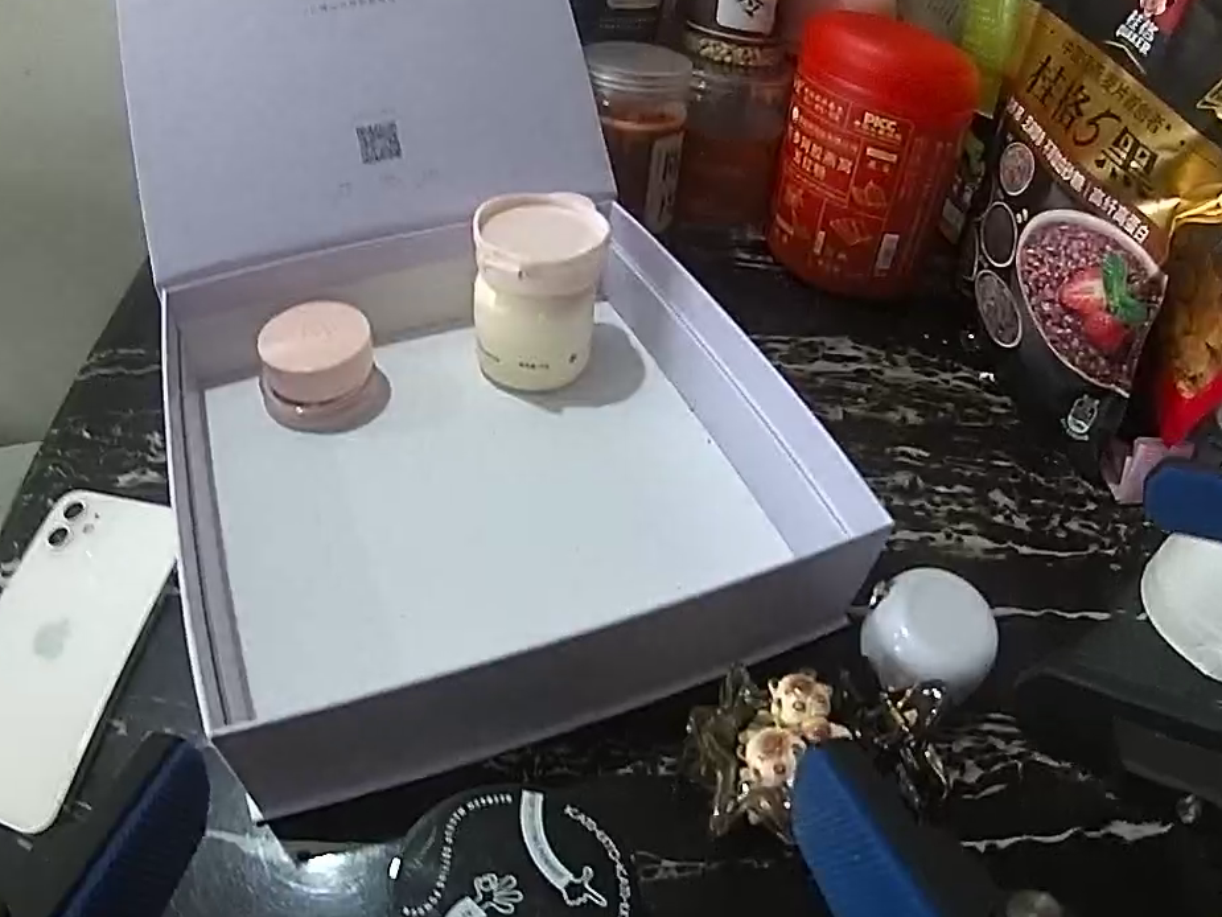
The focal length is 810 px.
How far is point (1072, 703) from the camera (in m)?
0.106
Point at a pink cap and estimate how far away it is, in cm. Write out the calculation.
Location: (542, 241)
Endpoints: (474, 243), (608, 243)
Apparent span = 608 − 474 = 134 px
Actual span ≈ 5.6 cm
Depth = focal length × actual span / apparent span = 810 × 5.6 / 134 = 33.9 cm
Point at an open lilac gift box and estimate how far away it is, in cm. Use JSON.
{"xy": [809, 484], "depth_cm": 29.0}
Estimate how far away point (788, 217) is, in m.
0.427
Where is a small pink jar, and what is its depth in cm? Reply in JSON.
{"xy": [320, 358], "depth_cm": 33.3}
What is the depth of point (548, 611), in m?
0.293
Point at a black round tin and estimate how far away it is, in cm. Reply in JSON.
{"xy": [514, 907], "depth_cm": 19.6}
